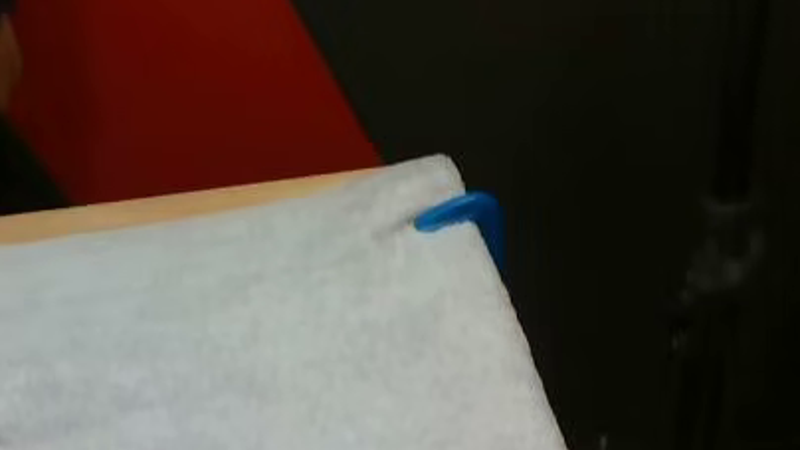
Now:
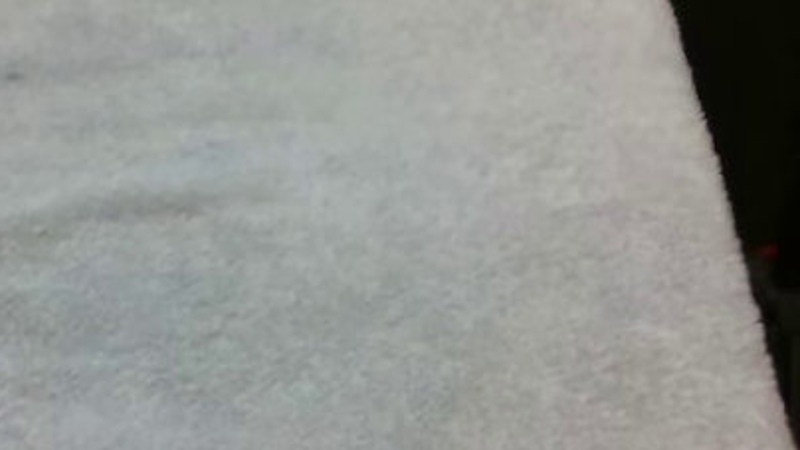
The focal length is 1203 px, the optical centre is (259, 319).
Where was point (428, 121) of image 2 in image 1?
[339, 446]
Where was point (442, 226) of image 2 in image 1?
out of view
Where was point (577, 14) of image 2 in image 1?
[448, 341]
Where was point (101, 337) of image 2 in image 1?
out of view
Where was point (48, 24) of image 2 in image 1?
[22, 392]
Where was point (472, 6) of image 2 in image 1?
[364, 342]
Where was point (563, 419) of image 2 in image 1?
out of view
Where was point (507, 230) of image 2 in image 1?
out of view
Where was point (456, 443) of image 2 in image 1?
out of view
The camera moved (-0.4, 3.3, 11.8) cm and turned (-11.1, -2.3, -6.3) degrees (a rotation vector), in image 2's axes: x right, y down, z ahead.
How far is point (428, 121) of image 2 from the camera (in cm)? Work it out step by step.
In image 1: (339, 446)
Lens distortion: small
Corrected for the turn = (339, 446) rotated by (11.1, 2.3, 6.3) degrees = (386, 223)
Disparity in y = 223 - 121 = 102 px
Pixels from centre = 223 - 319 = -96 px
Depth = (focal length * move down - pixels from centre * move ahead) / disparity = (1203 * 3.3 - (-96) * 11.8) / 102 = (3969.9 - (-1132.8)) / 102 = 5102.7 / 102 = 50.0 cm
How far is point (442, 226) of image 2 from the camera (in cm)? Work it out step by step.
In image 1: out of view, so can't triangulate
Depth by eye: about 46.3 cm
